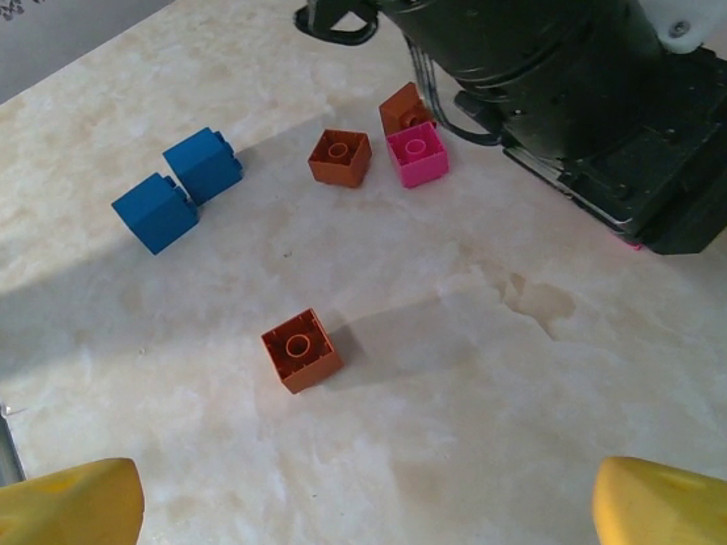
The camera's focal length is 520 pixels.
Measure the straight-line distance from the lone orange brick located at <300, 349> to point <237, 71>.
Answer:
29.7 centimetres
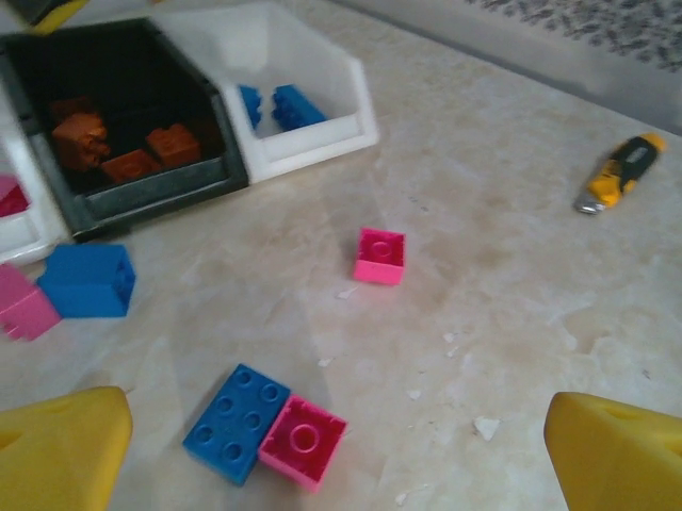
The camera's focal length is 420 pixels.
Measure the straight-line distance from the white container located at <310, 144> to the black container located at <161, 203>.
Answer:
12.1 centimetres
